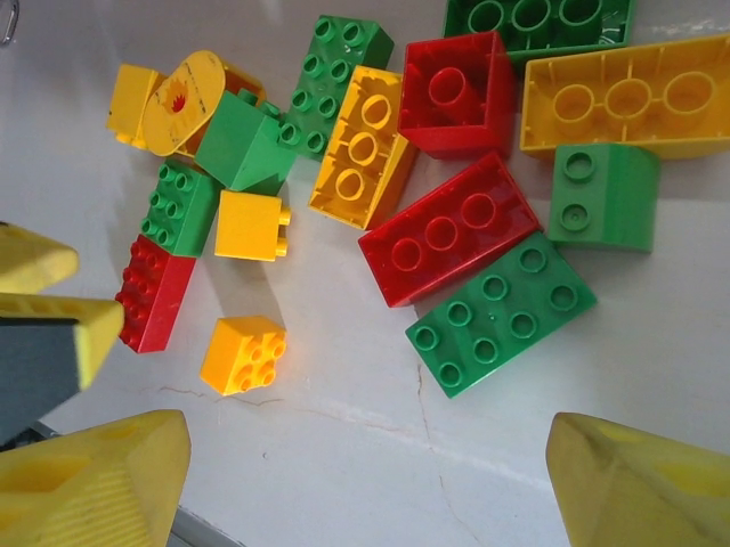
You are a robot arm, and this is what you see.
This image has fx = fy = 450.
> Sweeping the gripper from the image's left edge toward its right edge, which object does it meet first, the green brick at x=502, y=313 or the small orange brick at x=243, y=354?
the small orange brick
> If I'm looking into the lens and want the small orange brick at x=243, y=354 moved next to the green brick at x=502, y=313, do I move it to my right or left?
left
